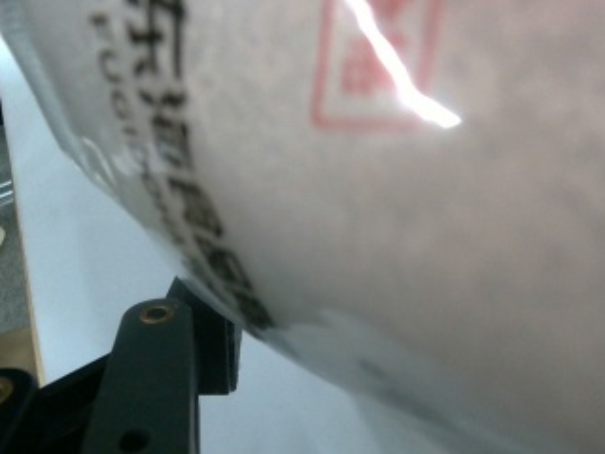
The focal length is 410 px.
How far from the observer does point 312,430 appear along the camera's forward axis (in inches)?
5.13

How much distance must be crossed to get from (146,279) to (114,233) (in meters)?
0.030

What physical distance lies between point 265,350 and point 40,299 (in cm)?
9.6

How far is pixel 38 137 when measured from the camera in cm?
21.1

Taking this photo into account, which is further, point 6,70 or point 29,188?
point 6,70

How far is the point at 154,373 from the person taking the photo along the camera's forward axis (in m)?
0.064

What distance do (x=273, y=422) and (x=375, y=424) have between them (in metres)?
0.032

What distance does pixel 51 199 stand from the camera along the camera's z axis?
7.41 inches

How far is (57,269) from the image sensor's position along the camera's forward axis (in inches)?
6.60

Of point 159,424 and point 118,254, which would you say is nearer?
point 159,424

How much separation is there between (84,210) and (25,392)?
13.9cm

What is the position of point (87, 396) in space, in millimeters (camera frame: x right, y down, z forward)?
(-39, 30, 71)

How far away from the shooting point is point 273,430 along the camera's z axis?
0.131 m

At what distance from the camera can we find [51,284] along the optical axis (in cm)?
16.4

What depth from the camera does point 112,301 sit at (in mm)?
158

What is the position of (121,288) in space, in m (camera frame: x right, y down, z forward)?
(-0.073, 0.025, 0.161)

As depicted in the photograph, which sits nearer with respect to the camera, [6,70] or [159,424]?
[159,424]

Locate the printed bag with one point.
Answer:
(405,190)
